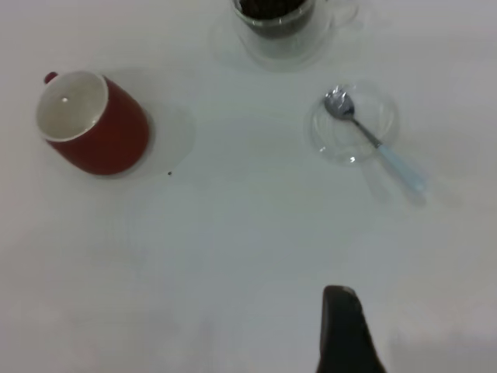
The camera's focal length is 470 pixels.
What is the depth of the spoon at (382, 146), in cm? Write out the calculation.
True size ≈ 13.9 cm
Edges: (328, 92), (425, 190)
Size in pixels = √((425 − 328)² + (190 − 92)²) = 138 px
Depth = focal length × true size / size in pixels = 470 × 13.9 / 138 = 47.3 cm
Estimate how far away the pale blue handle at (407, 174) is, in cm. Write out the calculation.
True size ≈ 5.8 cm
Edges: (379, 147), (423, 190)
Size in pixels = √((423 − 379)² + (190 − 147)²) = 62 px
Depth = focal length × true size / size in pixels = 470 × 5.8 / 62 = 44.0 cm
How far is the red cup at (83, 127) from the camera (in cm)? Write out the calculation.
True size ≈ 8.8 cm
Edges: (62, 155), (117, 86)
Size in pixels = √((117 − 62)² + (155 − 86)²) = 88 px
Depth = focal length × true size / size in pixels = 470 × 8.8 / 88 = 47.0 cm
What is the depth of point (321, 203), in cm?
45.2
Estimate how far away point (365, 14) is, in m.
0.512
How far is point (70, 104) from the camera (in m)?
0.485
